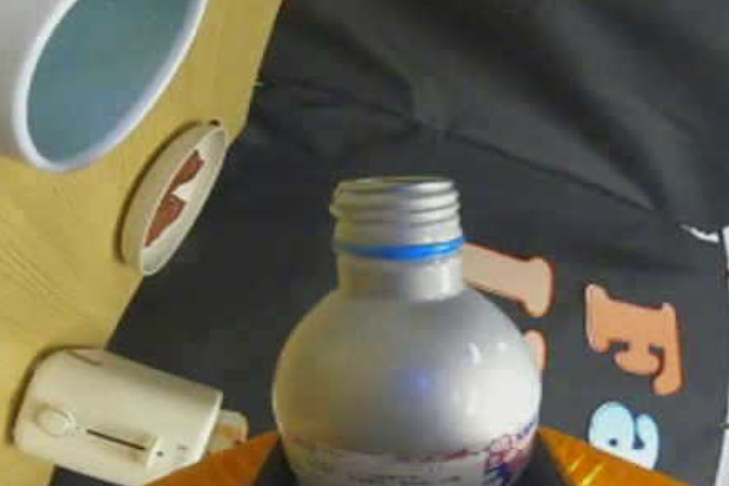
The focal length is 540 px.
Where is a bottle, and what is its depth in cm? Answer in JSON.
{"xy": [408, 375], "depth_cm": 10.2}
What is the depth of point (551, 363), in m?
0.908
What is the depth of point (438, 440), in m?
0.101
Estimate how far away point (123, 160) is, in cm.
39.8
